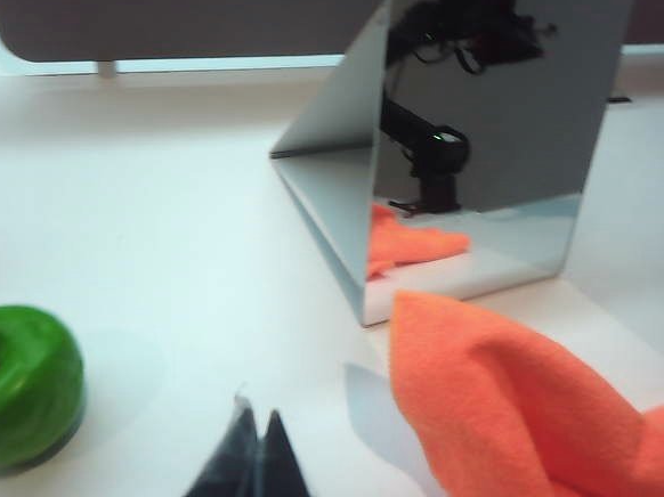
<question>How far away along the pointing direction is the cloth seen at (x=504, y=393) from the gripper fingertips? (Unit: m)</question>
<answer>About 0.116 metres.</answer>
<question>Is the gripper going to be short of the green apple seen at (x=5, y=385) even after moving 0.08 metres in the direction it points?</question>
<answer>Yes</answer>
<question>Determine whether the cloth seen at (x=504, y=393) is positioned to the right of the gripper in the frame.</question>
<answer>Yes</answer>
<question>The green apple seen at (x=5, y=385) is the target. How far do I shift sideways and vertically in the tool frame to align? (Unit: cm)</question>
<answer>Go 13.9 centimetres to the left and 11.1 centimetres down.</answer>
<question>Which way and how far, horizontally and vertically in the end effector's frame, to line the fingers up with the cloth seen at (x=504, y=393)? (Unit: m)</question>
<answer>Aligning the claw with the cloth seen at (x=504, y=393) in the end effector's frame takes 0.103 metres to the right and 0.114 metres down.</answer>
